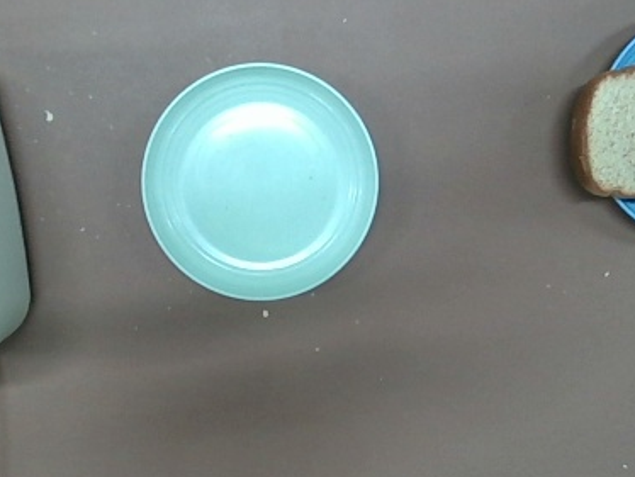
| the spot at (579,347) z-depth | 62.6 centimetres |
| distance the spot at (579,347) to the spot at (180,323) | 37.0 centimetres |
| the spot at (279,474) camera depth | 61.7 centimetres |
| the spot at (462,207) depth estimate | 59.7 centimetres |
